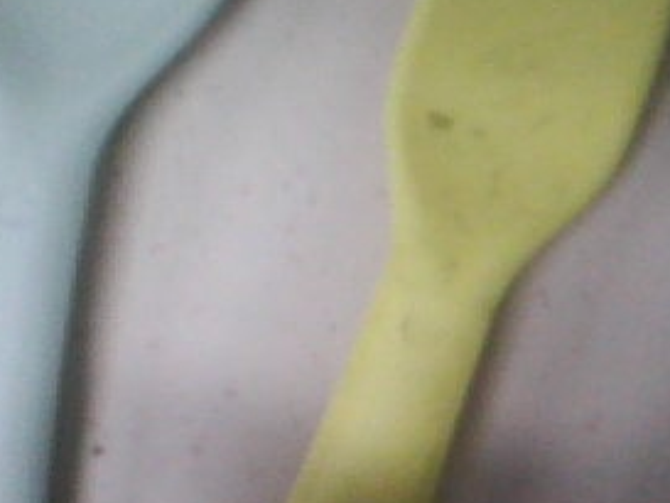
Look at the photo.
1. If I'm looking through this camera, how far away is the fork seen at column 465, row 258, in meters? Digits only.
0.120
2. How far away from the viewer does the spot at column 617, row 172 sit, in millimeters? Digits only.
126
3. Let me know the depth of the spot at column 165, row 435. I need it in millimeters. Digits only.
128
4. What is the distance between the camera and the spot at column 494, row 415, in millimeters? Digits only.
126
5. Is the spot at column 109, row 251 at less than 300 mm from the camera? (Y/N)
Y
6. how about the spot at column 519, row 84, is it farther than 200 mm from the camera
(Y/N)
N
